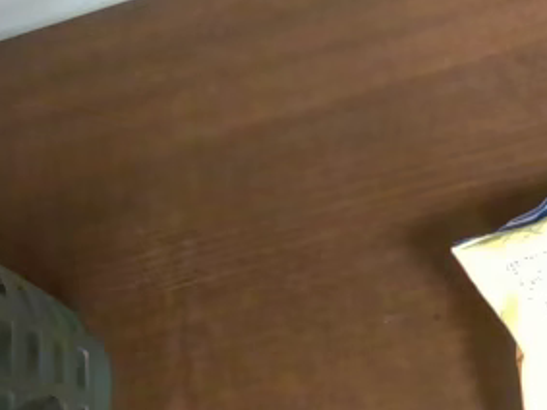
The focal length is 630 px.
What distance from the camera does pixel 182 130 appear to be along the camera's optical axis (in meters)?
0.48

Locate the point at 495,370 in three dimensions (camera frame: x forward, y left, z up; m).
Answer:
(0.343, -0.127, -0.095)

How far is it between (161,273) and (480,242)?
21.5 centimetres

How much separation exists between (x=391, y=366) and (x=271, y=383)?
7.4 centimetres

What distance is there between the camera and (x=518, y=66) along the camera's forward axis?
1.341 feet

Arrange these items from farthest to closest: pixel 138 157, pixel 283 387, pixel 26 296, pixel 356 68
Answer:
pixel 138 157 > pixel 356 68 > pixel 283 387 > pixel 26 296

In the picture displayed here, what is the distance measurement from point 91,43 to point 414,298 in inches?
13.29

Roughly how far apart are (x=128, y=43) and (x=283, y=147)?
0.559 ft

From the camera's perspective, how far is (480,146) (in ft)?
1.30

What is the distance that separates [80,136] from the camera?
0.51 metres

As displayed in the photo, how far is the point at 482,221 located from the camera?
37.8 cm

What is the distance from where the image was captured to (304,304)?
1.302 ft

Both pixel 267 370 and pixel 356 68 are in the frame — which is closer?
pixel 267 370

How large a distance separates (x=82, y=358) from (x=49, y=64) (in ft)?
0.88

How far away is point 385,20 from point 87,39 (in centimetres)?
24.5

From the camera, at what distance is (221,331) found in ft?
1.34

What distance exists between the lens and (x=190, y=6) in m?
0.52

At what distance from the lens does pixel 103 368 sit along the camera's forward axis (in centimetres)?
41.1

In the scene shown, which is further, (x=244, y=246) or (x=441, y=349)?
(x=244, y=246)

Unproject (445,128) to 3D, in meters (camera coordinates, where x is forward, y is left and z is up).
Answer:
(0.410, -0.116, 0.051)

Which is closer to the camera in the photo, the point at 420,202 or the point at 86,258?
the point at 420,202

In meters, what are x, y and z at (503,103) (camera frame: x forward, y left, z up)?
(0.402, -0.154, 0.068)

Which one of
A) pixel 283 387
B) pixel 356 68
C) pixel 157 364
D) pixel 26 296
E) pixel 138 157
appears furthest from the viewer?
pixel 138 157
